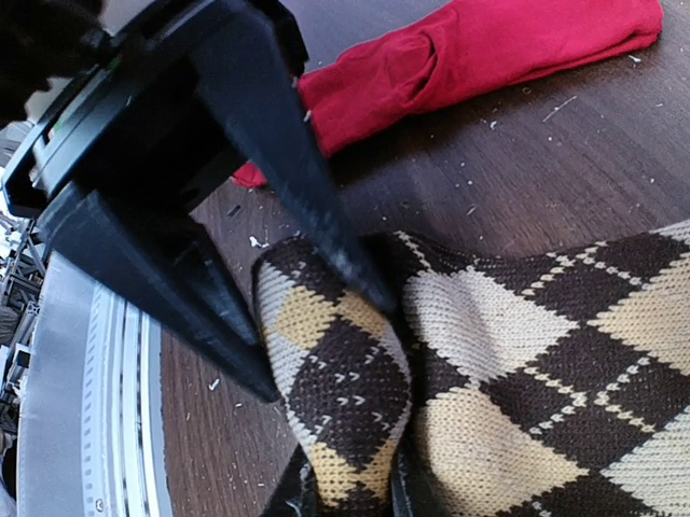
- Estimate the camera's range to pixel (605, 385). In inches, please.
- around 2.7 inches
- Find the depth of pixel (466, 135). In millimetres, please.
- around 134 millimetres
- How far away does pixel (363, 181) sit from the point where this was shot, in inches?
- around 6.1 inches
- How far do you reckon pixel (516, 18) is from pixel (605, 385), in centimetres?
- around 15.5 centimetres
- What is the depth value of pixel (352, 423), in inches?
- around 2.8 inches
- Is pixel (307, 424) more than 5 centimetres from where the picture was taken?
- yes
